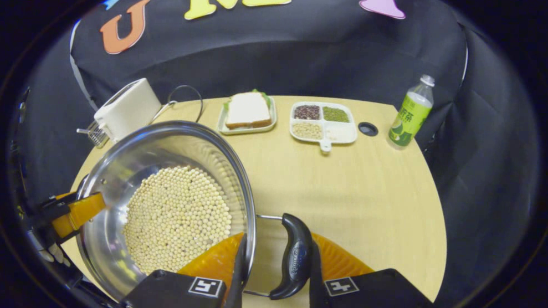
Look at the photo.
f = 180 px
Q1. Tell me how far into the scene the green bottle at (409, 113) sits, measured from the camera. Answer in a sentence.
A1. The green bottle at (409, 113) lies at roughly 286 mm from the camera.

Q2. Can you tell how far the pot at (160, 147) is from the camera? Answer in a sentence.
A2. From where the picture was taken, the pot at (160, 147) is about 208 mm away.

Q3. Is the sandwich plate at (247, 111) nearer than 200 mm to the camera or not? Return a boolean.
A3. false

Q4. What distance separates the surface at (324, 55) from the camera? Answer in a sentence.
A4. Looking through the camera, the surface at (324, 55) is about 511 mm away.

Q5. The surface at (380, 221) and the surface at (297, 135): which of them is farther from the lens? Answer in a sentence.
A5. Depth comparison of the surface at (380, 221) and the surface at (297, 135): the farther is the surface at (297, 135).

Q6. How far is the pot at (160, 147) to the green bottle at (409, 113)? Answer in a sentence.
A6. From the pot at (160, 147) to the green bottle at (409, 113) it is 451 mm.

